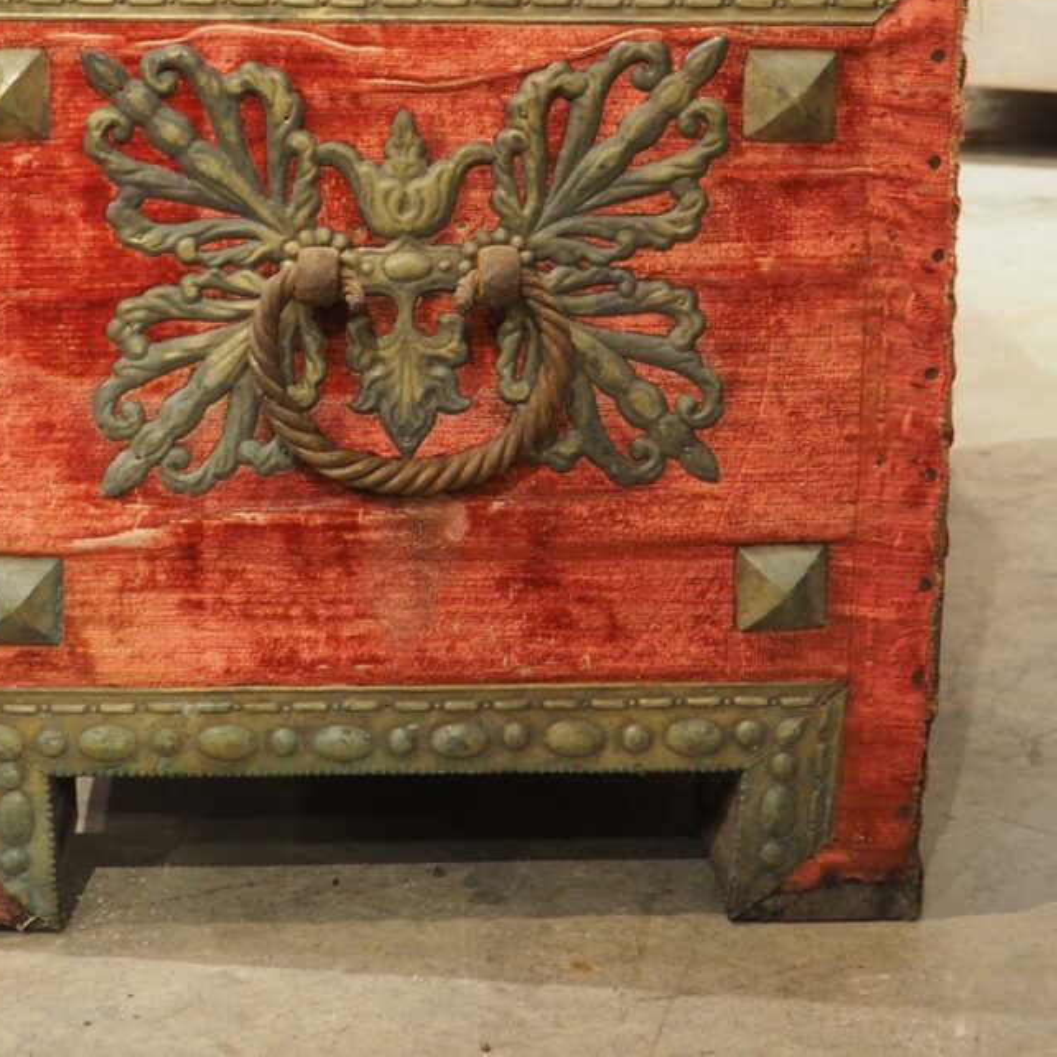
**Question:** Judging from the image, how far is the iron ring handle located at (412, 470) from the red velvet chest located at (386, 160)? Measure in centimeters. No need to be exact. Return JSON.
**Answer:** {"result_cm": 14}

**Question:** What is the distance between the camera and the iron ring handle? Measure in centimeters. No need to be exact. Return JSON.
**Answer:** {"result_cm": 145}

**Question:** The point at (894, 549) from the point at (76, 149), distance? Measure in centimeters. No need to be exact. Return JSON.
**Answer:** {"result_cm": 42}

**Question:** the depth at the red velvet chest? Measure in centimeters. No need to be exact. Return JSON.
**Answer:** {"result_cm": 144}

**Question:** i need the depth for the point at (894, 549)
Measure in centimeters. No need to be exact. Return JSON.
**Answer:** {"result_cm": 149}

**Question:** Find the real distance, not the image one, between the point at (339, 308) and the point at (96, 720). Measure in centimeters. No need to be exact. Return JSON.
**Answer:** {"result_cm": 22}

